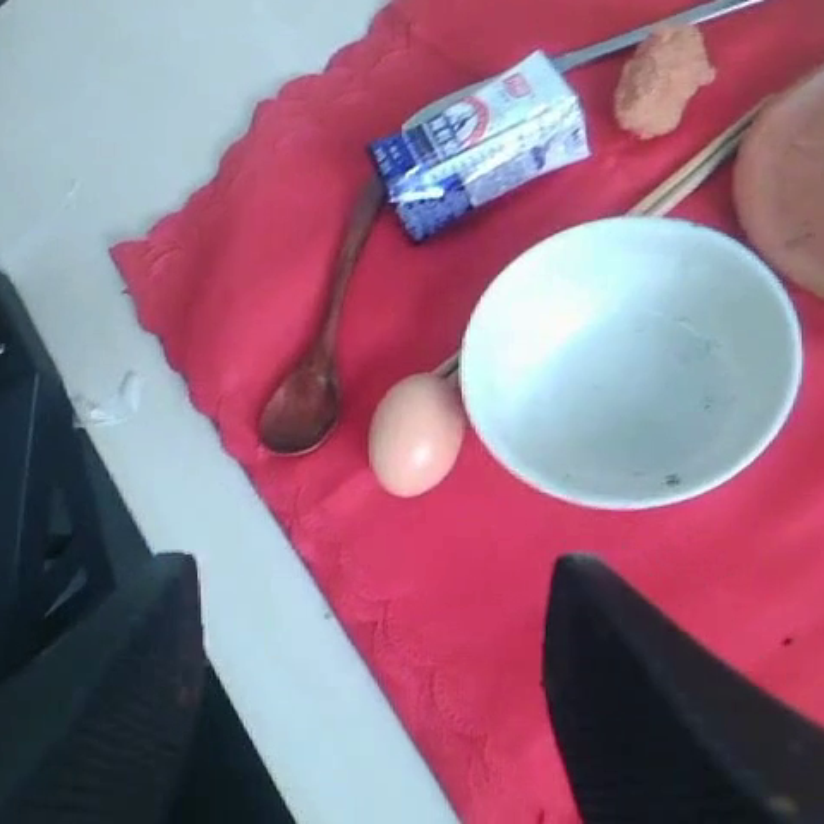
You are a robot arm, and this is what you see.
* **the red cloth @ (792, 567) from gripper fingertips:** 26.7 centimeters
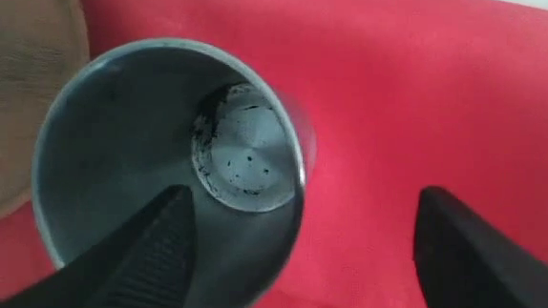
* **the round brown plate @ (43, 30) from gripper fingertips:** 16.0 centimeters
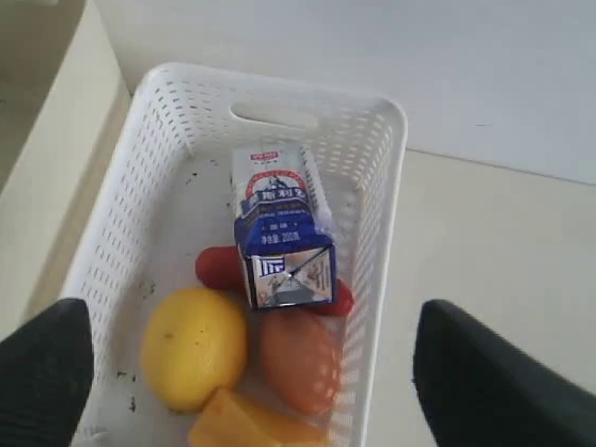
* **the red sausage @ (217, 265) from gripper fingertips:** 18.8 centimeters
